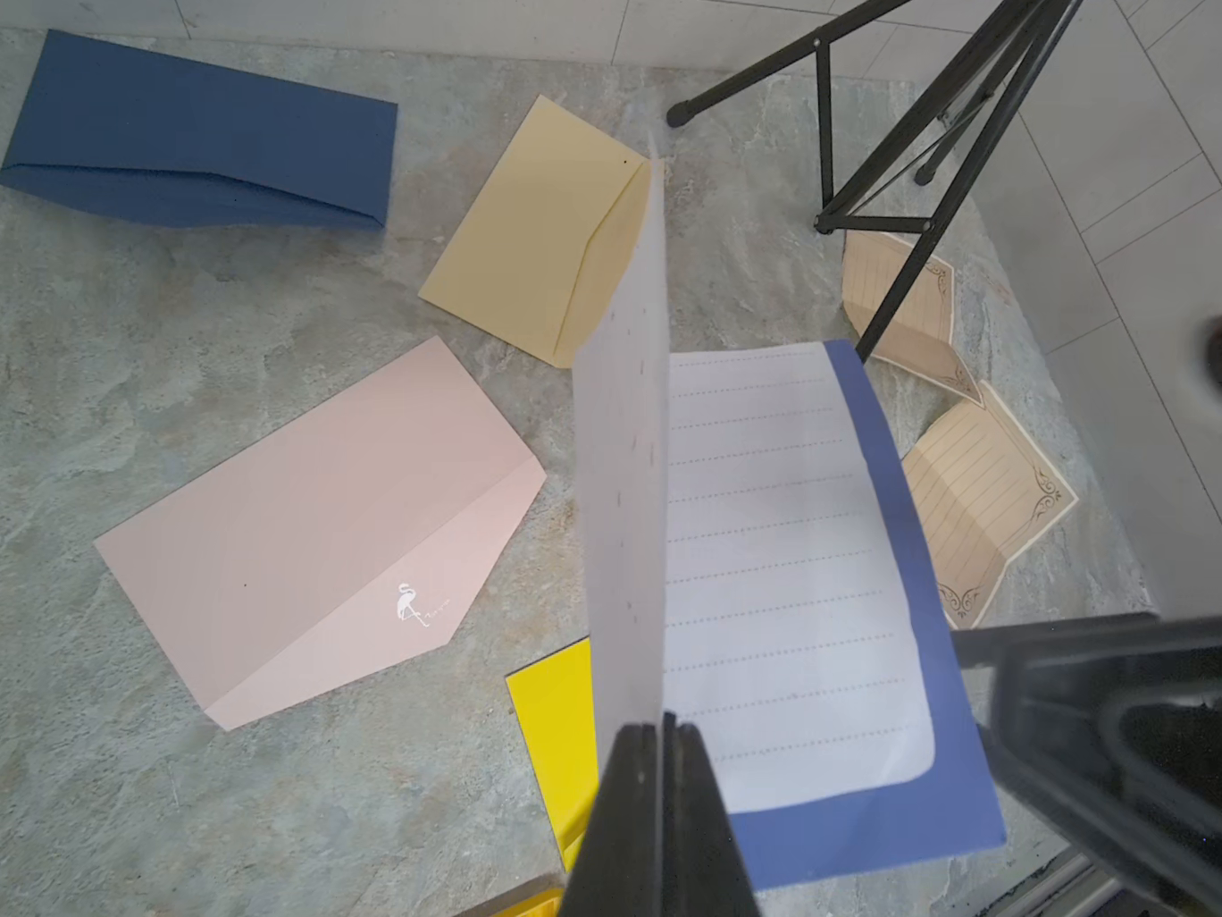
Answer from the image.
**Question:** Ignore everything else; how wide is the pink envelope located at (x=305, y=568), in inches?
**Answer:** Approximately 6.0 in

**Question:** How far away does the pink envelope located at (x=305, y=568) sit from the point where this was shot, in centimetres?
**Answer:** Approximately 35.3 cm

